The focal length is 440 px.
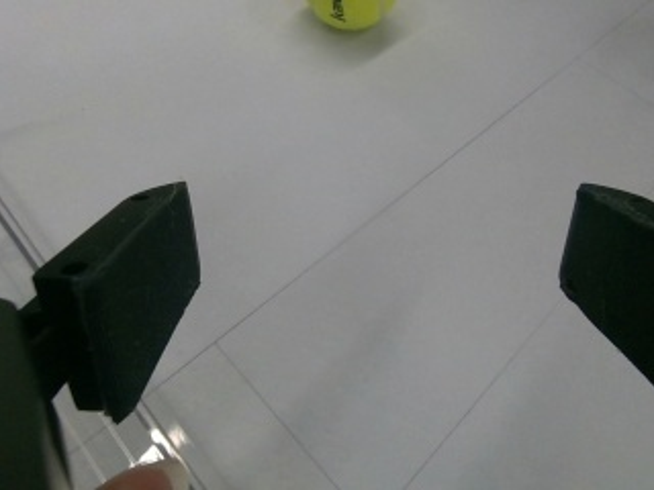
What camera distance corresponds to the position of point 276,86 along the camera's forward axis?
0.865ft

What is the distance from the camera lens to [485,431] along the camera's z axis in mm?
172

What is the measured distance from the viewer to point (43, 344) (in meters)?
0.07

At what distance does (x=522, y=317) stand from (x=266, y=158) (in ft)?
0.49

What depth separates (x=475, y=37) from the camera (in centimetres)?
30.4

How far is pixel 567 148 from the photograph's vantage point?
256 millimetres

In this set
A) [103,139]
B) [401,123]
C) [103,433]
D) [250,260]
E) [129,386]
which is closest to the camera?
[129,386]

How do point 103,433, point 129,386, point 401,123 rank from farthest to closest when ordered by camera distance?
point 401,123 > point 103,433 > point 129,386

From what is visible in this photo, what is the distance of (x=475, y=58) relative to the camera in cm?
29.2

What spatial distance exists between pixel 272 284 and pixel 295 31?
0.18 m

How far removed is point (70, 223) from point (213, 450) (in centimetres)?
12.1

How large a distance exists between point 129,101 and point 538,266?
23.4 cm

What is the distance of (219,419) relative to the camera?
168 millimetres

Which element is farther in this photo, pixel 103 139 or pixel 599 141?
pixel 599 141

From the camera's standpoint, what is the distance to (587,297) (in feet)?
0.29

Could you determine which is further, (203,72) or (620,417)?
(203,72)

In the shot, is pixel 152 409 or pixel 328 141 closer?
pixel 152 409

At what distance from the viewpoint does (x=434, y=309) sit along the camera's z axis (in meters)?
0.20

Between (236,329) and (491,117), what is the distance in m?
0.20

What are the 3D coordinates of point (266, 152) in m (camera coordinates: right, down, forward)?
(-0.032, -0.049, 0.237)

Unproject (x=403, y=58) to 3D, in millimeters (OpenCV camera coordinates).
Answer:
(50, -122, 286)

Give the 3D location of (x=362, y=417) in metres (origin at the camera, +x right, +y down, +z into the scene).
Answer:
(0.014, 0.067, 0.172)

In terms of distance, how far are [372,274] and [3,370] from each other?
0.16 meters
